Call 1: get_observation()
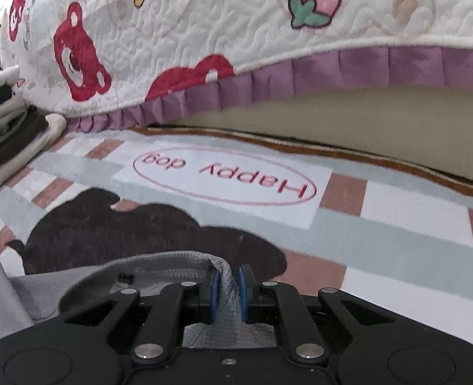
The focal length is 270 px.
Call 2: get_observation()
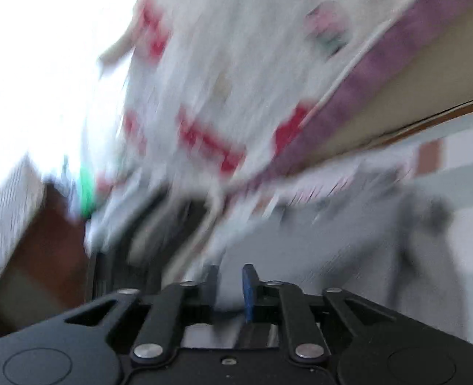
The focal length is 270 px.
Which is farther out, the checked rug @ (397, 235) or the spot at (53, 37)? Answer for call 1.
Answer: the spot at (53, 37)
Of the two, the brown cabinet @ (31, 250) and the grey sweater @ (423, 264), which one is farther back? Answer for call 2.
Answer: the brown cabinet
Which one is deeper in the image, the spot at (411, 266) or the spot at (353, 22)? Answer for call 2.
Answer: the spot at (353, 22)
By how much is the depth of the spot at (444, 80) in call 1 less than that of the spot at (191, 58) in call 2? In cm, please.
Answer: 34.1 cm
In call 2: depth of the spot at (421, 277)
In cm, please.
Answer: 19.0 cm
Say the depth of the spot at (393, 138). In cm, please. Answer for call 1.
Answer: 29.7 cm
